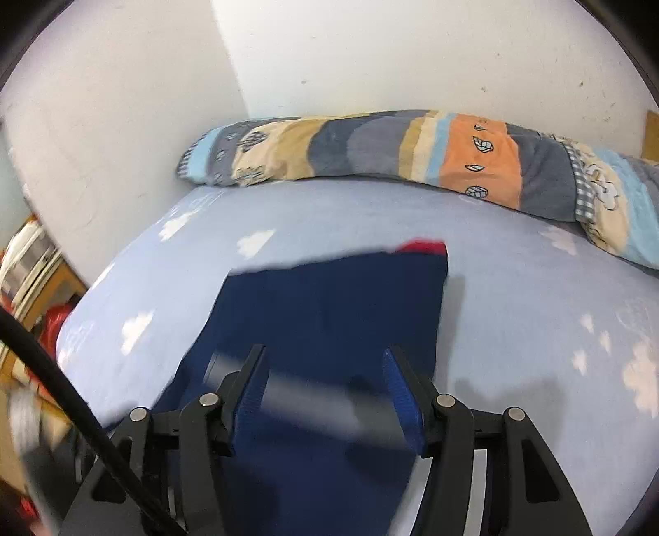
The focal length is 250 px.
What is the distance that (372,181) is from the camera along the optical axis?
56.3 cm

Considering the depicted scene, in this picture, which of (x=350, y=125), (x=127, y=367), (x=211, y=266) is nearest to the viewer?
(x=127, y=367)

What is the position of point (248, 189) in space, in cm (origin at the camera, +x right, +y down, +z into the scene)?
(-22.8, -27.4, 68.9)

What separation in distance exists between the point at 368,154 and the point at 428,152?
0.135 metres

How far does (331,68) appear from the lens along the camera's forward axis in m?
0.783

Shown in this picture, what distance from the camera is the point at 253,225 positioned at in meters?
0.526

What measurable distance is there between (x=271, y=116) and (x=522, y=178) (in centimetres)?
116.7

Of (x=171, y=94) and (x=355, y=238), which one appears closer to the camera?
(x=355, y=238)

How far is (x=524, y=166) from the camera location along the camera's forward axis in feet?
1.160

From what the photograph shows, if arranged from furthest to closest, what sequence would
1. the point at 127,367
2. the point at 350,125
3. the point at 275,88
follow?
the point at 275,88 > the point at 350,125 > the point at 127,367

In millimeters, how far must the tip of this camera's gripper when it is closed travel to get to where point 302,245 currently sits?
327

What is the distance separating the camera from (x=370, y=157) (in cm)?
51.0

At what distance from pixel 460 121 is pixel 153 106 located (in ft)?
3.425

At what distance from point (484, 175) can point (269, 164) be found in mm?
547

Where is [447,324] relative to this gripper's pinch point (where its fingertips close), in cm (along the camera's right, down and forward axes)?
(14.5, 1.3, 14.2)

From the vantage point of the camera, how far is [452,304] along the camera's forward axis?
0.947 feet

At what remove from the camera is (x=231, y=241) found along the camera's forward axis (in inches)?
19.60

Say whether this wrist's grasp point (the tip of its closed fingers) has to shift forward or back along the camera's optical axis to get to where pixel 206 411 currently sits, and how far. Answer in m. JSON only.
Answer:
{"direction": "back", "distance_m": 0.062}

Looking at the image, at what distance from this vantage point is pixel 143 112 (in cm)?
59.4

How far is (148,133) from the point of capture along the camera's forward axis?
653 mm

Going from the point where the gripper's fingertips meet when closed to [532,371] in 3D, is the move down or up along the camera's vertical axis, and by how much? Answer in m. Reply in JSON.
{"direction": "down", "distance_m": 0.063}

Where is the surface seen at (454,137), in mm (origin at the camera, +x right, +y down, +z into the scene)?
(283, -316, 429)

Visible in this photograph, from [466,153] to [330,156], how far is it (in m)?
0.317

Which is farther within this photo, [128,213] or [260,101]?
[260,101]

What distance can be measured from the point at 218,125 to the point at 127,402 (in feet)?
3.801

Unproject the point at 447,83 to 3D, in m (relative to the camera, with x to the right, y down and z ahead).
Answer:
(0.468, -0.757, 0.647)

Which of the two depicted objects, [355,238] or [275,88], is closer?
[355,238]
